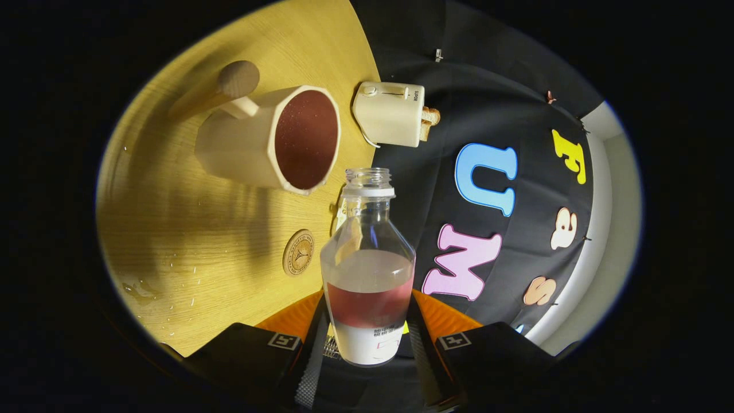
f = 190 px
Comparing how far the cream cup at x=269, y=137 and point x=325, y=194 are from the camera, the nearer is the cream cup at x=269, y=137.
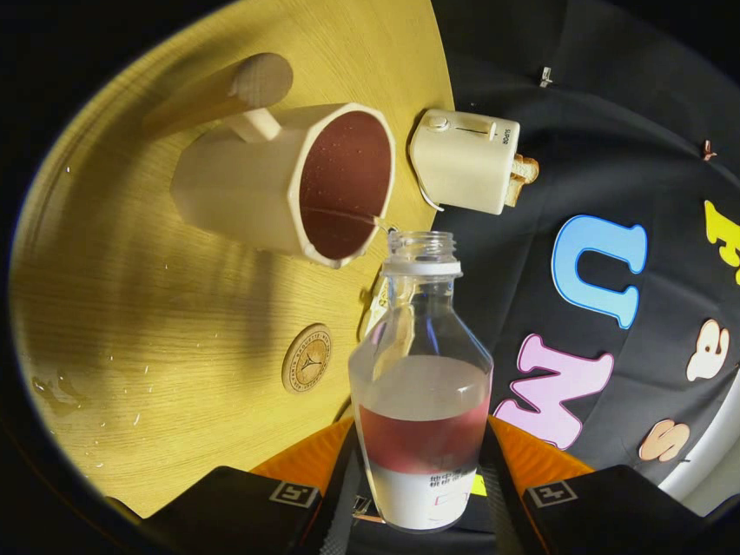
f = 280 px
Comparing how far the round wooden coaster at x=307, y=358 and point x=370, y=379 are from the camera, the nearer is point x=370, y=379.
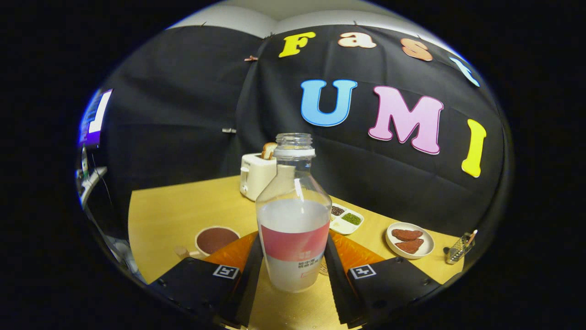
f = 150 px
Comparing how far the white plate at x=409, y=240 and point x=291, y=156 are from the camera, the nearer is point x=291, y=156.
